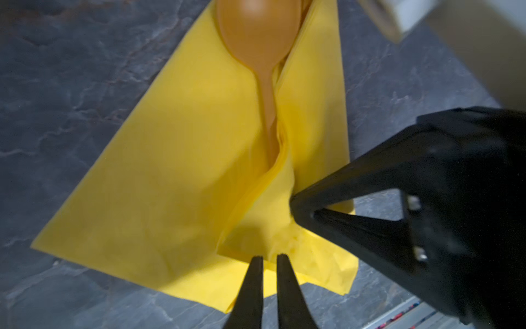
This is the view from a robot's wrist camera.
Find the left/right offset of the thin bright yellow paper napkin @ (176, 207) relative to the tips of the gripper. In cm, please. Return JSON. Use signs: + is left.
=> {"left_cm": 4.9}
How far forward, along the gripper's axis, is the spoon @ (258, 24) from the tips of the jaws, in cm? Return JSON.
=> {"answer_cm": 5.4}
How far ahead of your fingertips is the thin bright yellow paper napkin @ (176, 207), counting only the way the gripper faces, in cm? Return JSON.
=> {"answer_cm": 2.1}
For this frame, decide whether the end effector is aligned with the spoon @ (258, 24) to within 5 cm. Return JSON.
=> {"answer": false}
